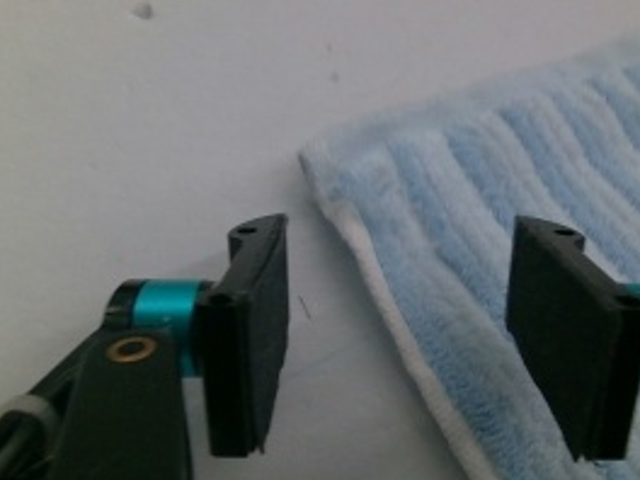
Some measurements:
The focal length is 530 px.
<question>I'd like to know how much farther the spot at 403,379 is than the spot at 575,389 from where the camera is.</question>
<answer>My estimate is 0.037 metres.</answer>
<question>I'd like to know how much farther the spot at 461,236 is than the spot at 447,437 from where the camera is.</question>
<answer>My estimate is 0.025 metres.</answer>
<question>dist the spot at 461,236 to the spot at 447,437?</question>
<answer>About 0.048 metres apart.</answer>
